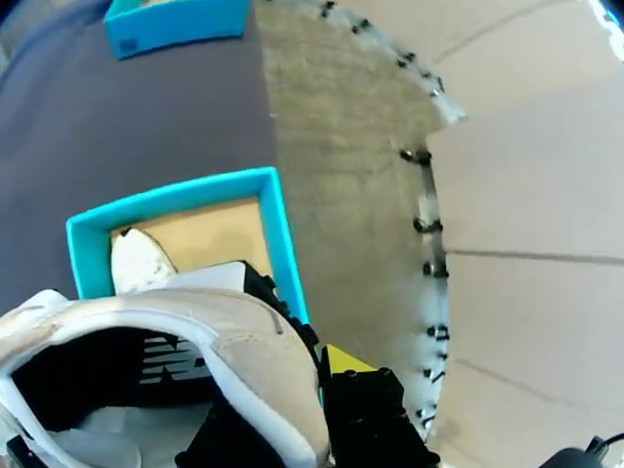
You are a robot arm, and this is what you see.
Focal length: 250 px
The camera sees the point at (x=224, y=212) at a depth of 0.41 m.
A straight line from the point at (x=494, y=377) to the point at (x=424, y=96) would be 2.20 m long.
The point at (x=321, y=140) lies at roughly 1.34 m from the camera.
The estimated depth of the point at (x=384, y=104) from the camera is 1.54 m.
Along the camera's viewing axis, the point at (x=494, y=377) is 1.07 m out.
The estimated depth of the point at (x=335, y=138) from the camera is 1.38 m.
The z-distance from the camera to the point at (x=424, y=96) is 1.71 m.
